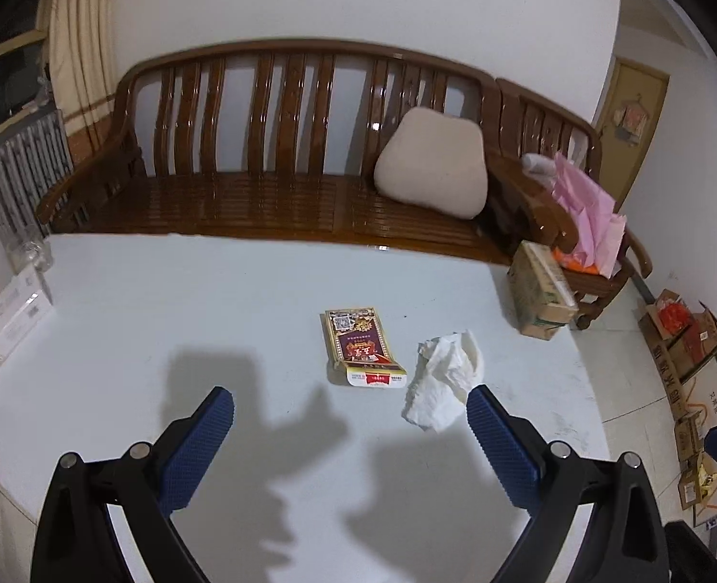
[request] Please report the distance between the lens and point (429, 132). Report lengths in m. Format: JSON
[reply] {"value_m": 0.963}
[request] How much depth separates the crumpled tissue at pixel (443, 379) from point (263, 68) in m? Format: JSON
[reply] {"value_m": 0.625}
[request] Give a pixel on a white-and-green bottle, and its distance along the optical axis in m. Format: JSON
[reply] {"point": null, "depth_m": null}
[request] Camera-to-point (467, 462) range in m? Format: JSON
[reply] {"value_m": 0.243}
[request] Point to the white table, then give the depth in m. Format: JSON
[reply] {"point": [136, 295], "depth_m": 0.326}
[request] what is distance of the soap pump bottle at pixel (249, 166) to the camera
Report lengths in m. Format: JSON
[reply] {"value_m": null}
